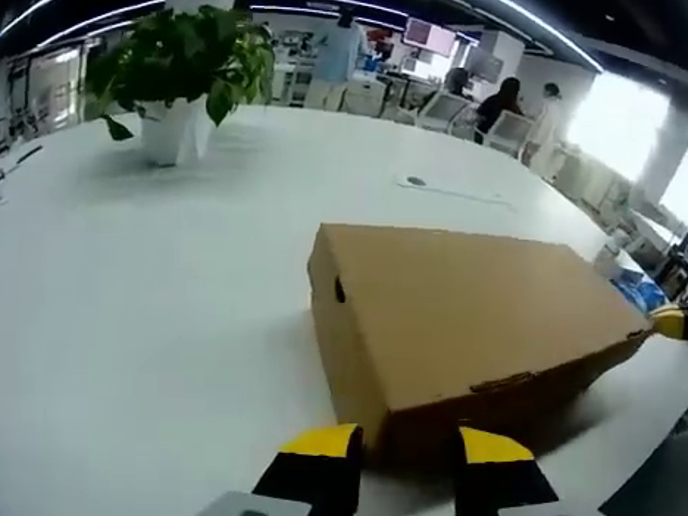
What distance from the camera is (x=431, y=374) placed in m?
0.118

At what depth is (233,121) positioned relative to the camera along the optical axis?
2.478ft

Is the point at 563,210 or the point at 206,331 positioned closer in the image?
the point at 206,331

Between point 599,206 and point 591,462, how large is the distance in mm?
4614

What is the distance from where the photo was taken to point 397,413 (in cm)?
10.5

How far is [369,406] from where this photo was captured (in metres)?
0.122

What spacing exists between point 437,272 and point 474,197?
0.482 meters

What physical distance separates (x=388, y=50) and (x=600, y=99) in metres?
4.051

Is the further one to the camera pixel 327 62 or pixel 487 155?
pixel 327 62

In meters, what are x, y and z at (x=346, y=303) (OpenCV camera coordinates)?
(0.001, 0.023, 0.155)

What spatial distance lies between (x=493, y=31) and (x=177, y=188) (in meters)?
5.687

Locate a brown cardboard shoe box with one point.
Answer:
[469, 322]

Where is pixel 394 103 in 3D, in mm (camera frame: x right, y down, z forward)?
(465, -1646, 2971)

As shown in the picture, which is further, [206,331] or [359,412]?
[206,331]

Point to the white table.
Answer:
(116, 330)

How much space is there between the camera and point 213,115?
39.8 centimetres

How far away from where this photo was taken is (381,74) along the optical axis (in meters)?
4.172

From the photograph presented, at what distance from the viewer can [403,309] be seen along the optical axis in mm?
148

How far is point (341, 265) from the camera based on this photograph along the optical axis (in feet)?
0.582

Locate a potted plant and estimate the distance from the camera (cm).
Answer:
(181, 72), 35.4 cm
